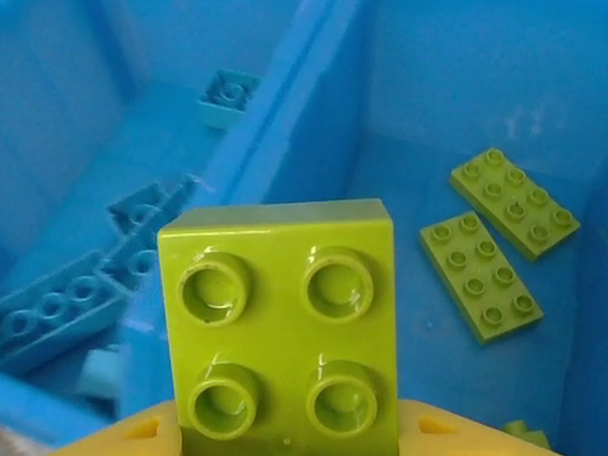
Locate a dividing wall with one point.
[303, 70]
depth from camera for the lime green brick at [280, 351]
about 7.3 centimeters
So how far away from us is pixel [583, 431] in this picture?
about 21.1 centimeters
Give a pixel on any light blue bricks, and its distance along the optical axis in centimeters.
[59, 302], 25.4 centimeters
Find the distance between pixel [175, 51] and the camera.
about 32.9 centimeters
